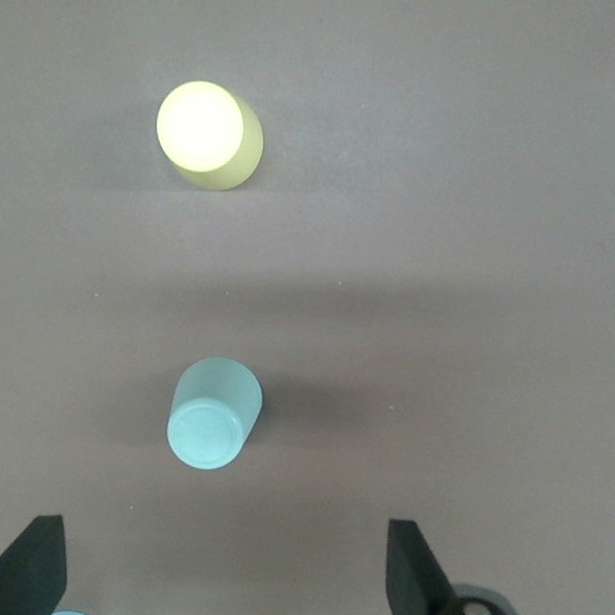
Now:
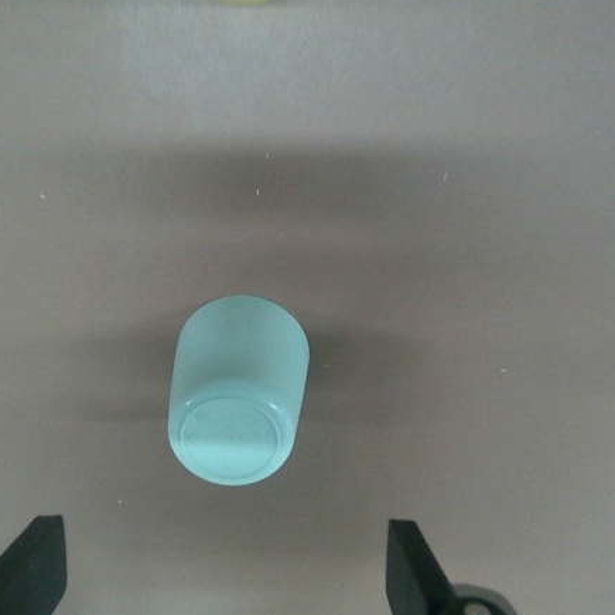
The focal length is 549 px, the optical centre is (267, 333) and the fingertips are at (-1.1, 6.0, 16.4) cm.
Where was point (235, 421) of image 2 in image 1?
[208, 424]
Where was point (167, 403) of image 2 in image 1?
[167, 421]
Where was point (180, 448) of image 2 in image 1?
[173, 442]
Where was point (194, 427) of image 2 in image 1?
[182, 428]
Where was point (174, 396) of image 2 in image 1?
[171, 413]
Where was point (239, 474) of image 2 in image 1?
[210, 460]
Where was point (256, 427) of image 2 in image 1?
[221, 429]
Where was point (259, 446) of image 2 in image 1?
[222, 441]
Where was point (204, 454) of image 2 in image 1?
[188, 446]
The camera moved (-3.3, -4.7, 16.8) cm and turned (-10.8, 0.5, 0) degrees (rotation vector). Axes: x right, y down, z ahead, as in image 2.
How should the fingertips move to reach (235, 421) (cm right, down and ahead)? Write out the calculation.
In image 1: (208, 424)
Lens distortion: small
Without the rotation = (208, 424) rotated by (10.8, -0.5, 0) degrees = (204, 320)
Parallax in y = 320 − 421 = -101 px
Pixels from centre = 320 − 333 = -13 px
Depth = (focal length × move down − pixels from centre × move ahead) / parallax = (549 × (-4.7) − (-13) × 16.8) / (-101) = (-2580.3 − (-218.4)) / (-101) = -2361.9 / (-101) = 23.4 cm
Right of the camera = (x − centre x) × depth / focal length = (235 − 267) × 23.4 / 549 = -1.4 cm
Down from the camera = (y − centre y) × depth / focal length = (421 − 333) × 23.4 / 549 = 3.8 cm
Offset = (right, down, depth) − fingertips = (-1.4, 3.8, 23.4) − (-1.1, 6.0, 16.4) = (-0.3, -2.2, 7.0) cm
If I closed now, would that point be between the fingertips? no
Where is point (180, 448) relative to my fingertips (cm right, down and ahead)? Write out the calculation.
In image 1: (173, 442)
Lens distortion: small
Without the rotation = (173, 442) rotated by (10.8, -0.5, 0) degrees = (170, 337)
Parallax in y = 337 − 448 = -111 px
Pixels from centre = 337 − 333 = 4 px
Depth = (focal length × move down − pixels from centre × move ahead) / parallax = (549 × (-4.7) − 4 × 16.8) / (-111) = (-2580.3 − 67.2) / (-111) = -2647.5 / (-111) = 23.9 cm
Right of the camera = (x − centre x) × depth / focal length = (180 − 267) × 23.9 / 549 = -3.8 cm
Down from the camera = (y − centre y) × depth / focal length = (448 − 333) × 23.9 / 549 = 5.0 cm
Offset = (right, down, depth) − fingertips = (-3.8, 5.0, 23.9) − (-1.1, 6.0, 16.4) = (-2.7, -1.0, 7.5) cm
If I closed now, would that point be between the fingertips? no
